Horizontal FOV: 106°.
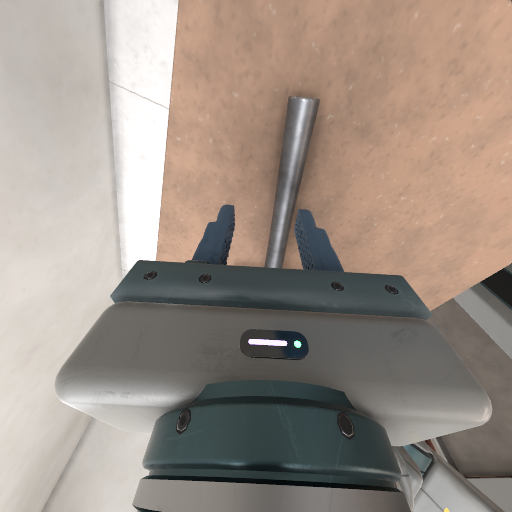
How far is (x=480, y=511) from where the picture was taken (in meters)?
0.207

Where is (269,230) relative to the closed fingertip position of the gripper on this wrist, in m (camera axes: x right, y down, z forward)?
(0.008, 0.002, 0.061)

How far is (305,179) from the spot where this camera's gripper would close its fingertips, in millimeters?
62

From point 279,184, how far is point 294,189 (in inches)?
0.55

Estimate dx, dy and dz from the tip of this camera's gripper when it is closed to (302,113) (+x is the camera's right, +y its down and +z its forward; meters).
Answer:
(0.025, -0.068, -0.026)

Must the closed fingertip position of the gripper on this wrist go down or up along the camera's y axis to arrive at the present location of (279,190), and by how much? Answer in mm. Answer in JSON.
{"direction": "up", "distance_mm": 27}

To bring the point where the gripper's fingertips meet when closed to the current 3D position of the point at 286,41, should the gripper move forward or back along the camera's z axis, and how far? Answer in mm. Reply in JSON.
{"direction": "back", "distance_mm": 32}

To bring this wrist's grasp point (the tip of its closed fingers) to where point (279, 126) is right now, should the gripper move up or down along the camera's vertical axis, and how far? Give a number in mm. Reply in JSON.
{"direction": "up", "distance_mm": 75}

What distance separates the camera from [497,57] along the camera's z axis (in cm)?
13.0

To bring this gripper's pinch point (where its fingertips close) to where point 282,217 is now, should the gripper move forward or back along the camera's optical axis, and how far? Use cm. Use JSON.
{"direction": "forward", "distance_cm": 2.6}

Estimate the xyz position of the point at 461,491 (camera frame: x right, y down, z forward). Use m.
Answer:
(0.234, 0.268, 0.218)

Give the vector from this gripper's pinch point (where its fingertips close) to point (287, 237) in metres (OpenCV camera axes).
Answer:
(0.026, 0.012, 0.044)

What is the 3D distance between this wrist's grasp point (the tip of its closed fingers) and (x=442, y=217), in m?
0.197

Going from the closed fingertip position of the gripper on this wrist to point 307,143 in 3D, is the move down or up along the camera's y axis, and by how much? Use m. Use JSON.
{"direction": "up", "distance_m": 0.055}

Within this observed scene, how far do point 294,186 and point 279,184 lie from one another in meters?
0.013

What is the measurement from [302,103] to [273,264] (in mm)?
148

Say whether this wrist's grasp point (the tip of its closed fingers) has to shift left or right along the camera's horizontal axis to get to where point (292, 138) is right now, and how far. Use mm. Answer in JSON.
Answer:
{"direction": "right", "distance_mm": 20}

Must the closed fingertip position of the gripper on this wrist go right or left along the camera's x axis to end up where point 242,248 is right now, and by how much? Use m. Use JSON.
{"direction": "left", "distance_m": 0.025}

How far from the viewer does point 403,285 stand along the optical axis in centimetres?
7.5

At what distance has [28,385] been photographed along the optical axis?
0.714m
